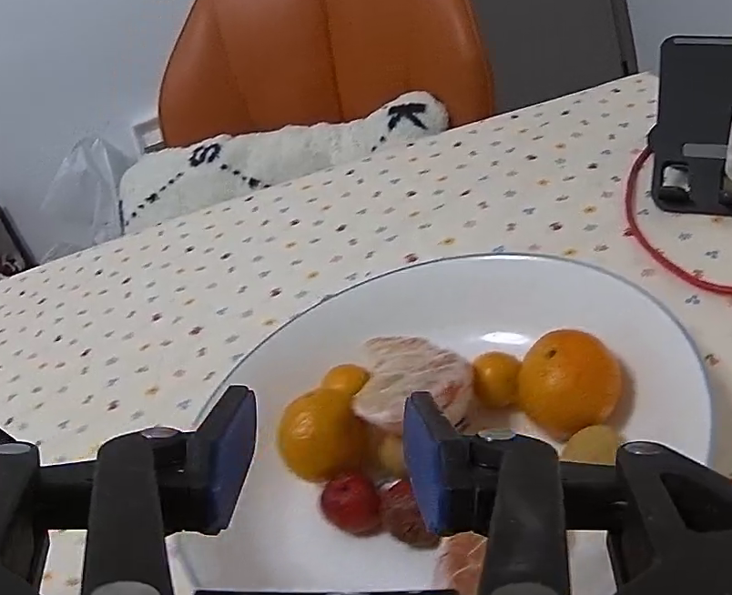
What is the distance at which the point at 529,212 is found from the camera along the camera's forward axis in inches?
15.93

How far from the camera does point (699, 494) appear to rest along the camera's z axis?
0.260 ft

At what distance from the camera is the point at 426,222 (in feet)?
1.398

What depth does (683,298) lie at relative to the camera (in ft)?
0.991

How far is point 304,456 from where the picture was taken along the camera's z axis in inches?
10.32

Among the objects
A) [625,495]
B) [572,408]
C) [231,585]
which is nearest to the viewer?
[625,495]

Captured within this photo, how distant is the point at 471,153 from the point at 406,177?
0.052 meters

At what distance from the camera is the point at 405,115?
27.58 inches

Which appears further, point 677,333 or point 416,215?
point 416,215

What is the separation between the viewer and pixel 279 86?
848 mm

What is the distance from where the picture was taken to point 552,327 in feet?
0.945

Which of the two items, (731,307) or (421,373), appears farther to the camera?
(731,307)

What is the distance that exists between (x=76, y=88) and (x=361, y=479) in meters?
1.722

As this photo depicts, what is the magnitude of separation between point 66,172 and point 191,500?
161.9cm

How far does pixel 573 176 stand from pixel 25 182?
1.790 meters

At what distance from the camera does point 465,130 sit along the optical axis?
0.532 m

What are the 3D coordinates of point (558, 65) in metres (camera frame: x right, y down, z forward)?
(0.522, -0.613, 1.697)

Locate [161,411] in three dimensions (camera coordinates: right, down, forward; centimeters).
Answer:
(-11.1, 6.4, 35.8)

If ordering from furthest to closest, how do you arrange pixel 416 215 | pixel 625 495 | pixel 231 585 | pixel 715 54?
1. pixel 416 215
2. pixel 715 54
3. pixel 231 585
4. pixel 625 495

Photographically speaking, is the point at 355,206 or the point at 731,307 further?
the point at 355,206

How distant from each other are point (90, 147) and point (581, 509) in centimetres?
167.0

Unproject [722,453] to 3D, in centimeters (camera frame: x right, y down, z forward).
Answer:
(13.6, 6.1, 23.0)

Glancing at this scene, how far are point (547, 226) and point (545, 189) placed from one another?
0.137 ft
